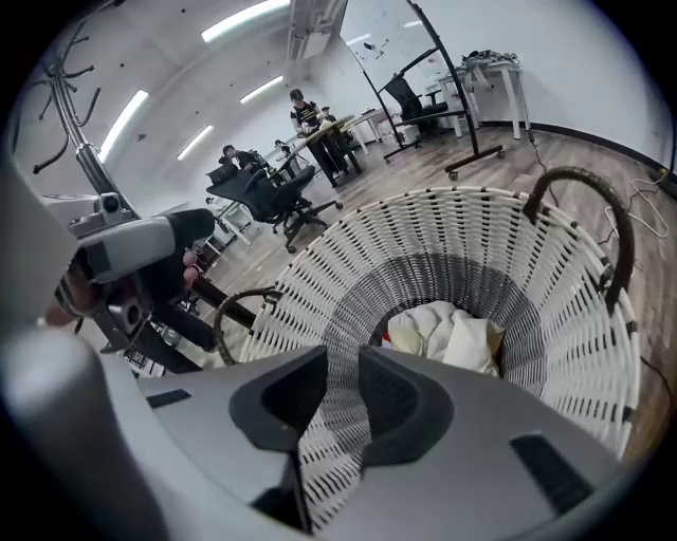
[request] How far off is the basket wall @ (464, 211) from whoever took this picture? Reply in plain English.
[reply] The basket wall @ (464, 211) has a depth from the camera of 19.0 centimetres.
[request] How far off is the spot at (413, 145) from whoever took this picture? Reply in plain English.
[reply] The spot at (413, 145) has a depth from the camera of 165.2 centimetres.
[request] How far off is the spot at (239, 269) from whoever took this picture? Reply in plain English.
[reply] The spot at (239, 269) has a depth from the camera of 199.7 centimetres.
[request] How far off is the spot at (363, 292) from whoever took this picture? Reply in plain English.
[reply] The spot at (363, 292) has a depth from the camera of 36.9 centimetres.
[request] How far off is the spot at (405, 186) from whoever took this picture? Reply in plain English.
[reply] The spot at (405, 186) has a depth from the camera of 111.4 centimetres.
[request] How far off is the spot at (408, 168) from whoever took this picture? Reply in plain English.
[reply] The spot at (408, 168) has a depth from the camera of 134.0 centimetres.
